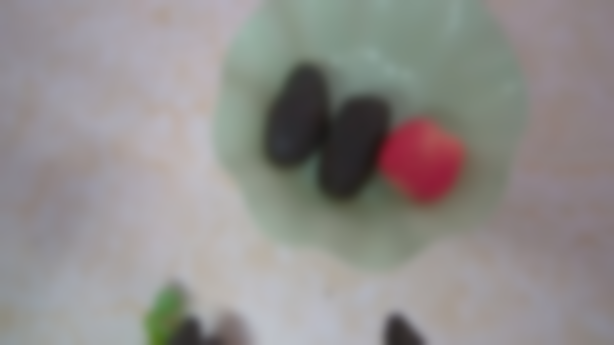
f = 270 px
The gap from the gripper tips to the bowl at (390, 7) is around 24 centimetres.
